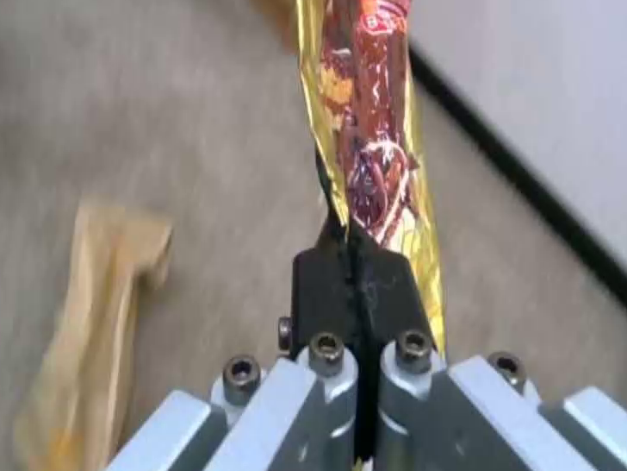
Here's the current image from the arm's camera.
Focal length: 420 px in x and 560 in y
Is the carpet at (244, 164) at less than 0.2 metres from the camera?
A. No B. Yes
A
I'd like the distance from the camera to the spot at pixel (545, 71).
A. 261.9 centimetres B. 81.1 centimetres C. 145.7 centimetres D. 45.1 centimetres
B
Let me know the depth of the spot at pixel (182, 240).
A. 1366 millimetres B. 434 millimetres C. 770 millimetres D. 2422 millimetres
B
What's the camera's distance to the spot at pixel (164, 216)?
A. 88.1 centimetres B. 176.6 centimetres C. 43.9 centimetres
C
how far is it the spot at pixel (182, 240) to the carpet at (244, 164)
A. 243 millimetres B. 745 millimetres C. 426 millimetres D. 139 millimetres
D
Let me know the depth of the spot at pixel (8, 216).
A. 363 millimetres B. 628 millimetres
A
